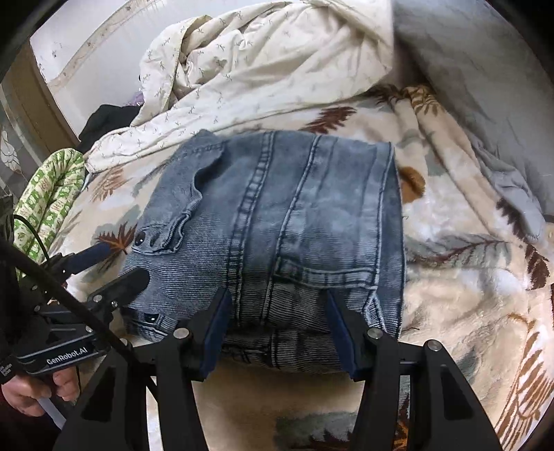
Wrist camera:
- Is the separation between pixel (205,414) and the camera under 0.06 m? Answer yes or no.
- no
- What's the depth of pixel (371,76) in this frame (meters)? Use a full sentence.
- The camera sees pixel (371,76) at a depth of 0.280 m.
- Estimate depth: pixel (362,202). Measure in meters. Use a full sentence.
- Pixel (362,202) lies at roughly 0.154 m from the camera.
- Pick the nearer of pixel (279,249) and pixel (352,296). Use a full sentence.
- The nearer to the camera, of pixel (279,249) and pixel (352,296), is pixel (352,296).
